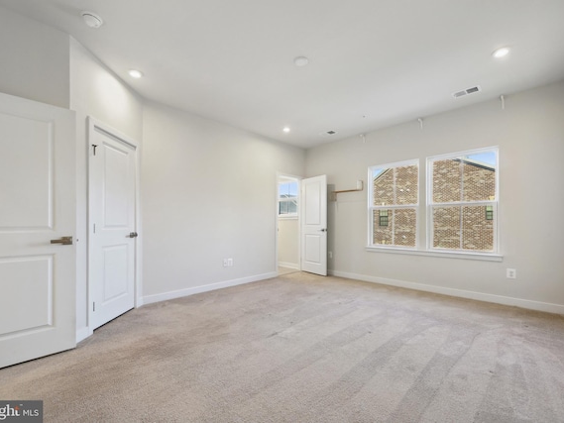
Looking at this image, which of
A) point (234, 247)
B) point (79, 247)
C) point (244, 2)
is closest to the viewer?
point (244, 2)

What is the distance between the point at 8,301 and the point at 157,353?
115 centimetres

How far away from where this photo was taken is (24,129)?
2.16m

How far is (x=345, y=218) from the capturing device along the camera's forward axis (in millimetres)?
5330

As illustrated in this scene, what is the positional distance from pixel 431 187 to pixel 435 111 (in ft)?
3.87

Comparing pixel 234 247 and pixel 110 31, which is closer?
pixel 110 31

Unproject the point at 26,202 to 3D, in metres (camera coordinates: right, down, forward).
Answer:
(-2.01, -0.07, 2.16)

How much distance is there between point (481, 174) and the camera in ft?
12.3

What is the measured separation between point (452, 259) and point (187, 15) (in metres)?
4.43

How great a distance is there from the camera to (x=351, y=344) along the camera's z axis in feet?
7.81

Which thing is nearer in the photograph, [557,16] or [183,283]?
[557,16]

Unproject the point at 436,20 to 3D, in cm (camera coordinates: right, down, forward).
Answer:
(129, -160, 216)

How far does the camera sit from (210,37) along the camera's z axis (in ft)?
8.05

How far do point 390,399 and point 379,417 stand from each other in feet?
0.64

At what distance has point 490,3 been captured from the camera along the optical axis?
1985 mm

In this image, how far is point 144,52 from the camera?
8.88 ft

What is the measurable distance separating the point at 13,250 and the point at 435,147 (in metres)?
5.11

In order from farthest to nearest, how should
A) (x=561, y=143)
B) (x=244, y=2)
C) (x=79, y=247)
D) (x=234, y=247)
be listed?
1. (x=234, y=247)
2. (x=561, y=143)
3. (x=79, y=247)
4. (x=244, y=2)

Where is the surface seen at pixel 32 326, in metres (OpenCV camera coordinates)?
(-1.97, 0.91, 2.17)

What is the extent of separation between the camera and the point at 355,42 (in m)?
2.46

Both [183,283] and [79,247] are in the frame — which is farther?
[183,283]

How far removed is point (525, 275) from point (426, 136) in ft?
7.83

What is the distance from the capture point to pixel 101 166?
288 cm
